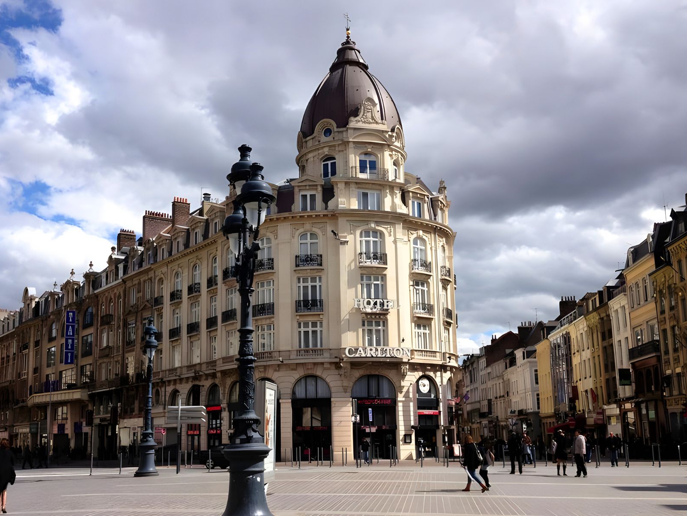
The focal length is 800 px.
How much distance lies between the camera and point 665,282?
51.1 meters

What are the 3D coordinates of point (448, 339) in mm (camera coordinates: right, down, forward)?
(6714, 5260, 51398)

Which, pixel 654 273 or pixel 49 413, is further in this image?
pixel 49 413

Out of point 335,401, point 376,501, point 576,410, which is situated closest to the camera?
point 376,501

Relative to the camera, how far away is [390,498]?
62.2 feet

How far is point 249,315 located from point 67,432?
64455 millimetres

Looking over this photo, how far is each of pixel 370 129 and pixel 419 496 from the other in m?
33.6

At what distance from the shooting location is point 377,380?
4712 cm

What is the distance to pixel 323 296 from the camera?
4783 cm

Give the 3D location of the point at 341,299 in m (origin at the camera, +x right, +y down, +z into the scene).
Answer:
(-0.12, 2.44, 47.30)

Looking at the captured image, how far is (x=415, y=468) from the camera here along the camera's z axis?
35.2 meters

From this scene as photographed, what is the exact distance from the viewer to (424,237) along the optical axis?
50408 mm

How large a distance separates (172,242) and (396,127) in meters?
19.8

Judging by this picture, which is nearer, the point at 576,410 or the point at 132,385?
the point at 132,385

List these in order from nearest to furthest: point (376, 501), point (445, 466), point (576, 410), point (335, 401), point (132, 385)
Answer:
point (376, 501)
point (445, 466)
point (335, 401)
point (132, 385)
point (576, 410)

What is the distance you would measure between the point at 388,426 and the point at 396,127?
62.2 feet

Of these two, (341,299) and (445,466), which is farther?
(341,299)

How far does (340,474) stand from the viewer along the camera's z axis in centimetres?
2990

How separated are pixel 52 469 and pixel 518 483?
32541 mm

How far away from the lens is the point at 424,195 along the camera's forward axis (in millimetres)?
51161

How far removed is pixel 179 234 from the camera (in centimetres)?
5926

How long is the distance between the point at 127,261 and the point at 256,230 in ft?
187

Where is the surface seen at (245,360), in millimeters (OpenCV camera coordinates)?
(-1561, 1634, 12597)
